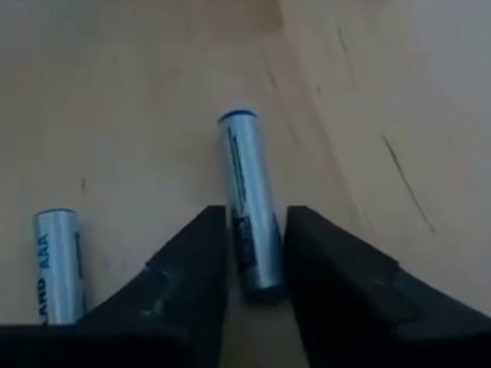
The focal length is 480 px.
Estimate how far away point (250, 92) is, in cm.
11.8
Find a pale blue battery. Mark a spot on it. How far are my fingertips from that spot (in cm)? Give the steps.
Where the fingertips would meet: at (252, 226), depth ≈ 10.9 cm
Pale blue battery: at (249, 204), depth ≈ 9.9 cm
Forward = object depth - fingertip depth = 9.9 - 10.9 = -1.0 cm
Right of the fingertips ≈ -0.2 cm
Down from the fingertips ≈ -0.6 cm
Total distance = √(forward² + right² + down²) = √((-1.0)² + (-0.2)² + (-0.6)²) = 1.2 cm
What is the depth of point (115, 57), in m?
0.124
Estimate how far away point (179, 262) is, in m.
0.075
